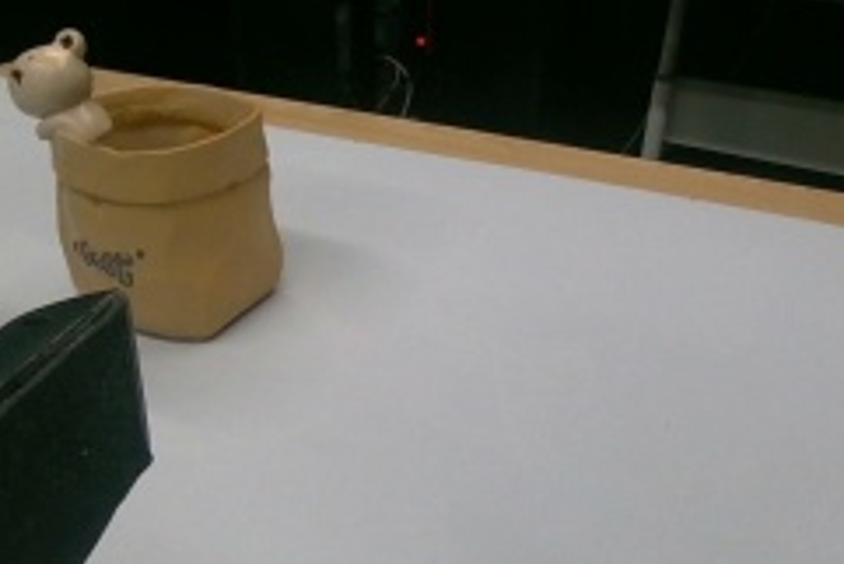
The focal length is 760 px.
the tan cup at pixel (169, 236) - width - 77 mm
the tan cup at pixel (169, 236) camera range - 262 mm
